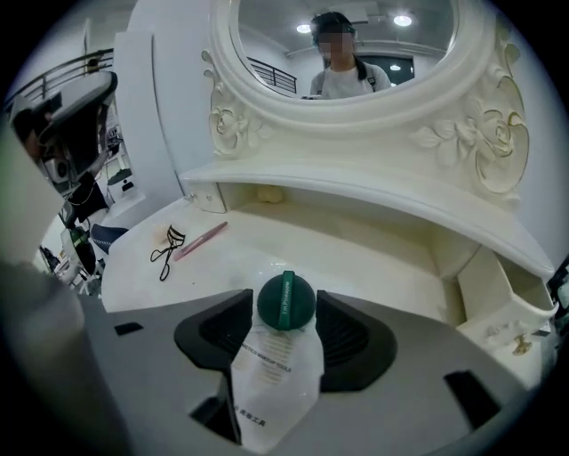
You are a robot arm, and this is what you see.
> How far does the camera sit from point (323,217), in m?
0.227m.
> Find out if point (389,201) is farther than 0.2m from the camera
No.
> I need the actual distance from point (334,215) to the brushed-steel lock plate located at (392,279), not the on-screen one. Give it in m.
No brushed-steel lock plate in view.
> Tell me: point (356,154) or the round green makeup puff, which is nearer the camera?
The round green makeup puff.
> Where in the image can you see a black eyelash curler?
(165,250)
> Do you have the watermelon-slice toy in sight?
No.
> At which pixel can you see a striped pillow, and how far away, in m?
Not found.
